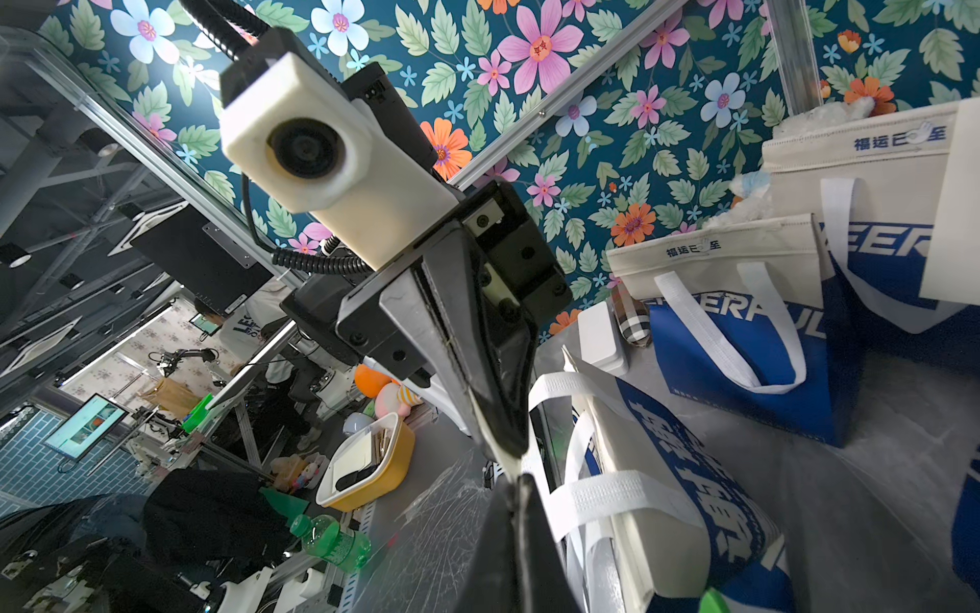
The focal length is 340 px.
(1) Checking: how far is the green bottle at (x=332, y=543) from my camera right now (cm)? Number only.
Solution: 65.3
